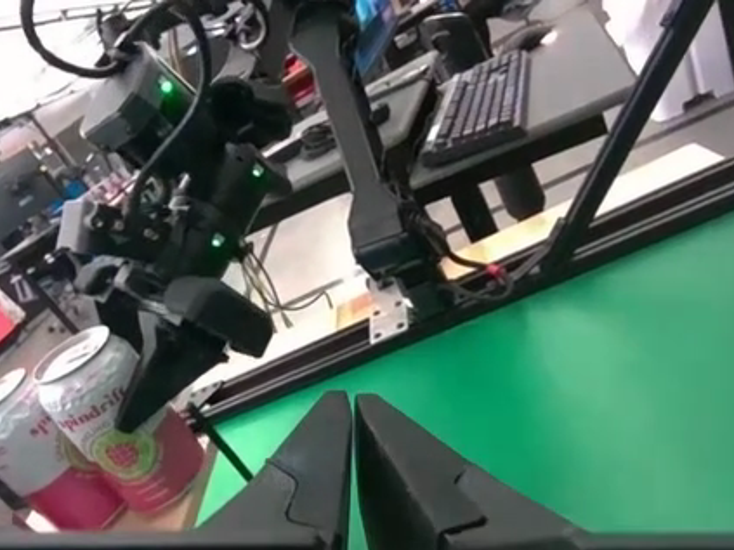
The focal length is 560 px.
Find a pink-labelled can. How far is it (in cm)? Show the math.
Location: (150, 458)
Edges: (62, 344), (180, 497)
Apparent span = sqrt((180 - 62)^2 + (497 - 344)^2) = 193 px
Physical span ≈ 13.1 cm
Distance = focal length * physical span / apparent span = 560 * 13.1 / 193 = 38.0 cm
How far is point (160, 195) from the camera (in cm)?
36.8
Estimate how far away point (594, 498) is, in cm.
39.5
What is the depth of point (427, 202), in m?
0.91
